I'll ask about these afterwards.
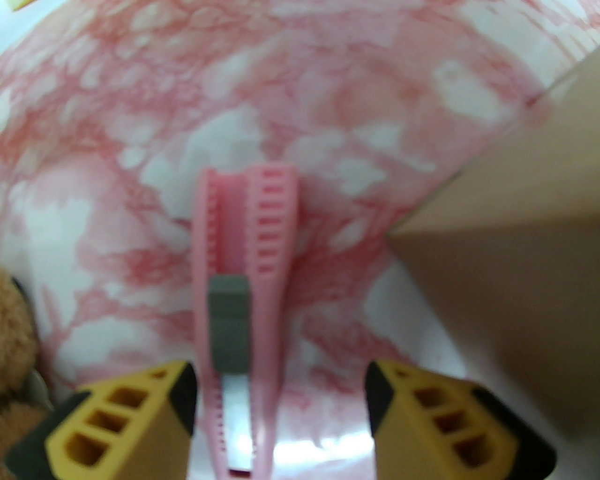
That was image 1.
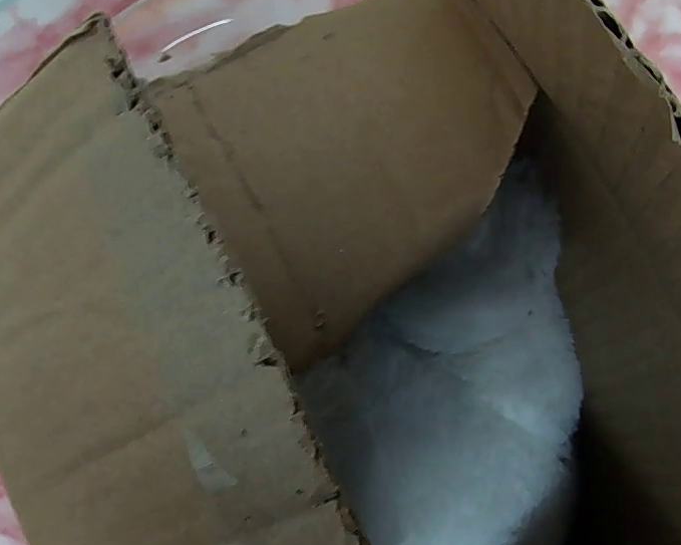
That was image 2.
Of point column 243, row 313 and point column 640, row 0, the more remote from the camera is point column 640, row 0.
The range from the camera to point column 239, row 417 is nine centimetres.
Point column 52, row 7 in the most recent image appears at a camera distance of thirty-three centimetres.
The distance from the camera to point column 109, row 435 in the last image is ten centimetres.
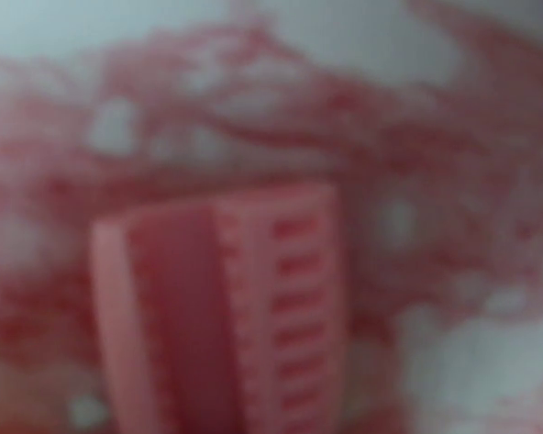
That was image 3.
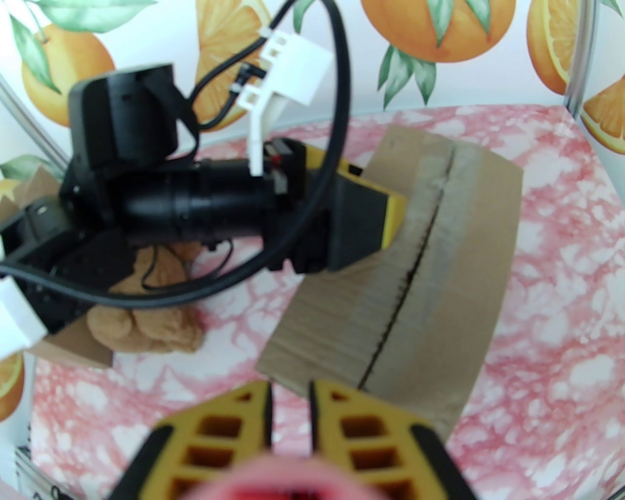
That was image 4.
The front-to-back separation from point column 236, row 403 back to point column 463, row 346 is nine centimetres.
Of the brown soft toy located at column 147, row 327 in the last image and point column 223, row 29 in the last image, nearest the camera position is the brown soft toy located at column 147, row 327 in the last image.
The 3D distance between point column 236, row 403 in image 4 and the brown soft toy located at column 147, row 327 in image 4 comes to twenty-nine centimetres.
